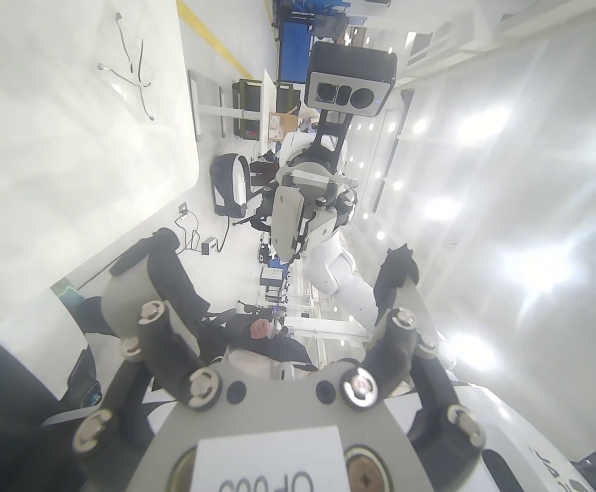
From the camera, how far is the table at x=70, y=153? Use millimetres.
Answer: ~220 millimetres
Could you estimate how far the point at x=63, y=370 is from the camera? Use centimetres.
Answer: ~53.0 centimetres
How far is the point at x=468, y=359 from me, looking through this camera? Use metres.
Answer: ~3.477 metres
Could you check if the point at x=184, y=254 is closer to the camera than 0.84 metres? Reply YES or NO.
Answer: NO
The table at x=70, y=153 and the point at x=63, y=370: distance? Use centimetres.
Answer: ~62.2 centimetres
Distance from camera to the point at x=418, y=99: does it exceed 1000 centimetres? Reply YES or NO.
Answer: NO
